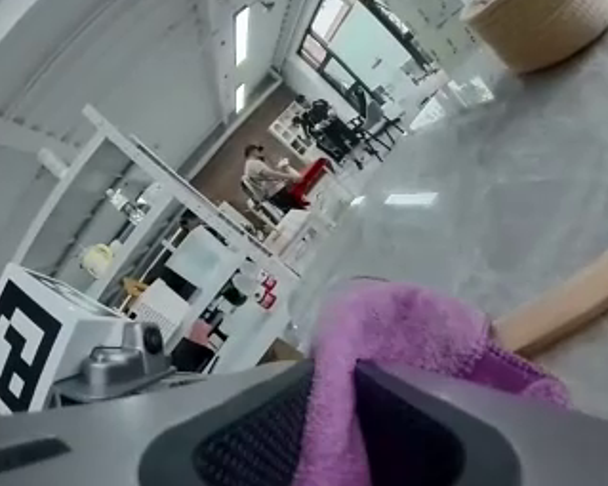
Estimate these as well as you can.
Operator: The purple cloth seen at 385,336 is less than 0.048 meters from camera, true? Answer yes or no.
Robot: no
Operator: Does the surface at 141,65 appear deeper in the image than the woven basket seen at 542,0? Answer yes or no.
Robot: yes
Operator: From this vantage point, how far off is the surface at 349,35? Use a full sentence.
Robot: Measured from the camera, the surface at 349,35 is 3877 millimeters away.
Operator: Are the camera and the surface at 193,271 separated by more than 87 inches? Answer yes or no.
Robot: no
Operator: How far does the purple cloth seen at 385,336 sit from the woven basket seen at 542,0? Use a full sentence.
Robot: The distance of the woven basket seen at 542,0 from the purple cloth seen at 385,336 is about 310 millimeters.
